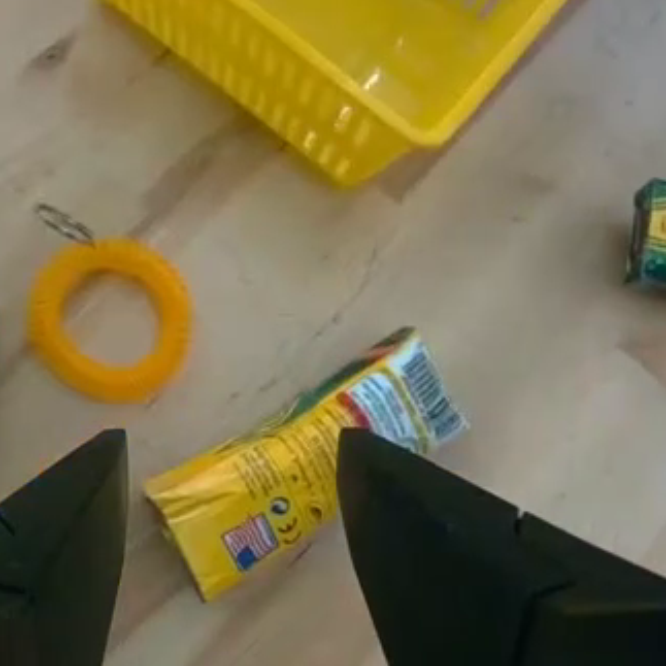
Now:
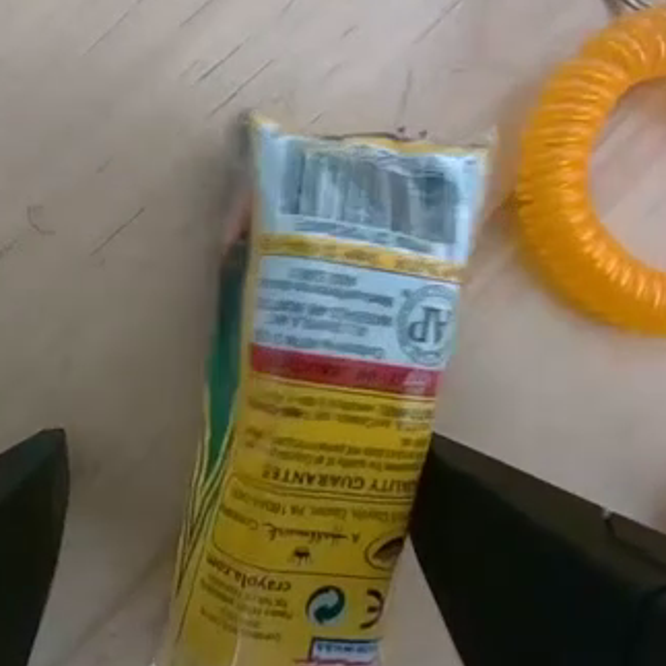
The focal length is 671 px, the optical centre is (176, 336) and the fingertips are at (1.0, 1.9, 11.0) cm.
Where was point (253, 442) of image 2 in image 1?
out of view
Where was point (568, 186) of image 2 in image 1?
[46, 323]
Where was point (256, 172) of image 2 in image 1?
out of view
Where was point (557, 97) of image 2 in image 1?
[41, 282]
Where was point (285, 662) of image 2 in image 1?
out of view
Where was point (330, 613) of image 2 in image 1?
out of view
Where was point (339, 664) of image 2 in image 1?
out of view
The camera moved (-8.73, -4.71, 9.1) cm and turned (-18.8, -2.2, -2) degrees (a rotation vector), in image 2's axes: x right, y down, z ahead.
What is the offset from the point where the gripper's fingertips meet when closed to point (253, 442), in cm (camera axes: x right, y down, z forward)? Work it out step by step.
Same point in image 1: out of view, so can't triangulate
Depth by eye ≈ 8.7 cm
Right of the camera = (x − centre x) × depth / focal length = (253 − 176) × 8.7 / 671 = 1.0 cm
Down from the camera = (y − centre y) × depth / focal length = (442 − 336) × 8.7 / 671 = 1.4 cm
From the fingertips = (right, down, depth) − fingertips = (1.0, 1.4, 8.7) − (1.0, 1.9, 11.0) = (0.0, -0.5, -2.3) cm
Is that point where the fingertips would close? maybe
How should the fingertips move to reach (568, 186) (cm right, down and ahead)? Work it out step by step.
Same point in image 1: (46, 323)
Lens distortion: small
Corrected for the turn = (46, 323) rotated by (18.8, 2.2, 2) degrees = (70, 89)
Parallax in x = 70 − 568 = -498 px
Pixels from centre = 70 − 176 = -106 px
Depth = (focal length × move right − pixels from centre × move ahead) / parallax = (671 × (-8.73) − (-106) × 9.1) / (-498) = (-5857.83 − (-964.6)) / (-498) = -4893.23 / (-498) = 9.8 cm
Right of the camera = (x − centre x) × depth / focal length = (568 − 176) × 9.8 / 671 = 5.7 cm
Down from the camera = (y − centre y) × depth / focal length = (186 − 336) × 9.8 / 671 = -2.2 cm
From the fingertips = (right, down, depth) − fingertips = (5.7, -2.2, 9.8) − (1.0, 1.9, 11.0) = (4.7, -4.1, -1.2) cm
Is that point where the fingertips would close? no
